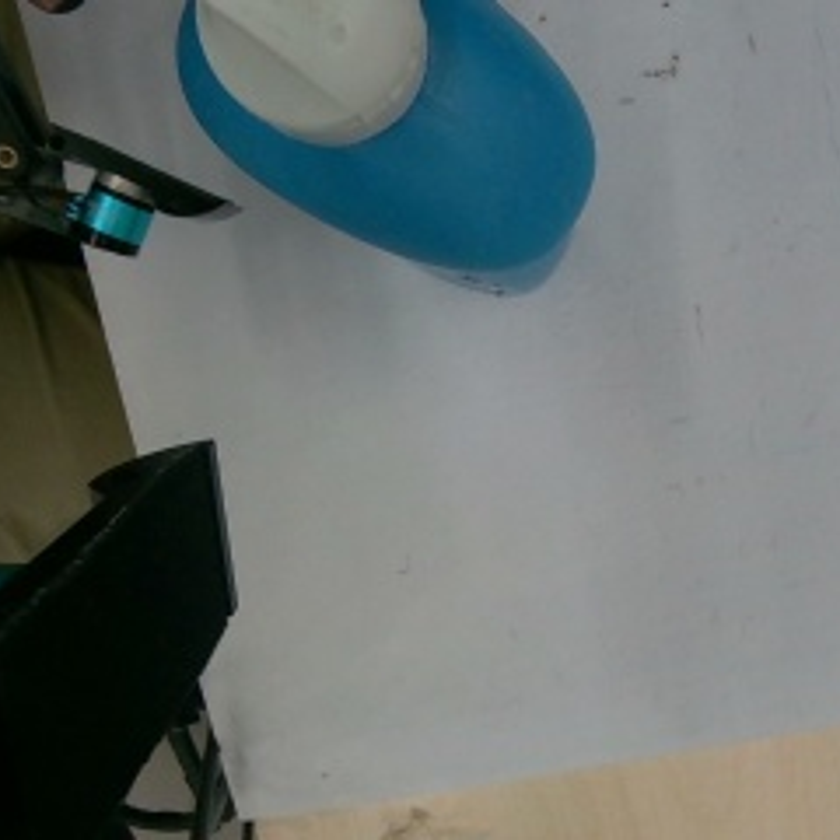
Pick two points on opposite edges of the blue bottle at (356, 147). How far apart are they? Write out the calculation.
Physical span ≈ 7.2 cm
Endpoints: (222, 147), (593, 147)
Span in the image = 593 − 222 = 371 px
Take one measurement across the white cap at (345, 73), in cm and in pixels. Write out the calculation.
Physical span ≈ 3.1 cm
Endpoints: (215, 73), (421, 73)
Span in the image = 421 − 215 = 206 px
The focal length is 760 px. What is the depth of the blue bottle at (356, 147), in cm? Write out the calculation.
Depth = focal length × physical span / span in the image = 760 × 7.2 / 371 = 14.7 cm
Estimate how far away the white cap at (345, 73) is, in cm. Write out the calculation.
Depth = focal length × physical span / span in the image = 760 × 3.1 / 206 = 11.4 cm
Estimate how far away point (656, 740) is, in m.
0.33
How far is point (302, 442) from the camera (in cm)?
31.4
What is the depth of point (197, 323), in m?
0.31
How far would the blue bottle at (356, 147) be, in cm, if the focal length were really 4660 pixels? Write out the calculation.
Depth = focal length × physical span / span in the image = 4660 × 7.2 / 371 = 90.4 cm
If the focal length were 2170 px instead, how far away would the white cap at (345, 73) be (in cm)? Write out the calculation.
Depth = focal length × physical span / span in the image = 2170 × 3.1 / 206 = 32.7 cm
